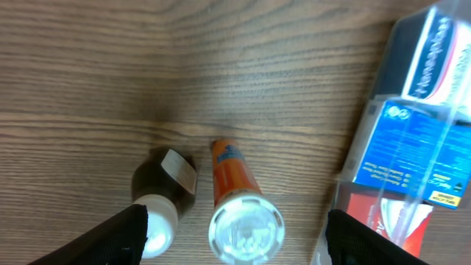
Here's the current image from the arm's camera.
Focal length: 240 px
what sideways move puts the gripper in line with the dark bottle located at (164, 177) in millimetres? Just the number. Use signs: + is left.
49
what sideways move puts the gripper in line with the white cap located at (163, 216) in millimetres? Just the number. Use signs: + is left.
39
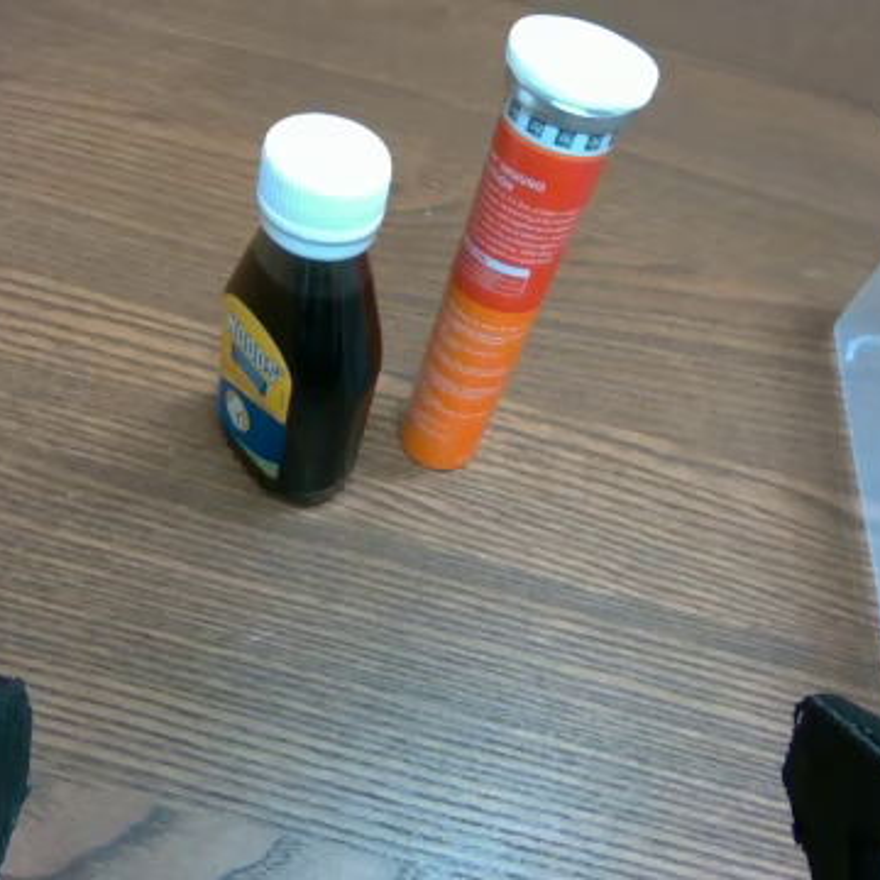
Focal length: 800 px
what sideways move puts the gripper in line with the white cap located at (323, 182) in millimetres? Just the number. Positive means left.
17
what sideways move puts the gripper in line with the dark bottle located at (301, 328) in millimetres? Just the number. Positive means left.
25
